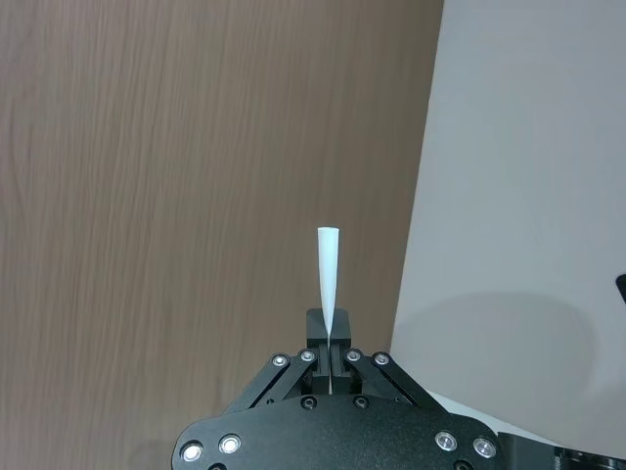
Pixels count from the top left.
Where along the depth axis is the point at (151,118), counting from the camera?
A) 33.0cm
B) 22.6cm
A
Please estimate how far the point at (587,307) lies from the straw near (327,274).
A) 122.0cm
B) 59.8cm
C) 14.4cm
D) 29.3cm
B
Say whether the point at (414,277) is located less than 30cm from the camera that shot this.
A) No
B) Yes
A
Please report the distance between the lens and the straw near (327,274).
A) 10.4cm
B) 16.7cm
B
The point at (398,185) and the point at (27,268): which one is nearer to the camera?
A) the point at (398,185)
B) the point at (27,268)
B
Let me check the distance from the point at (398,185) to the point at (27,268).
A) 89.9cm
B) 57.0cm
B
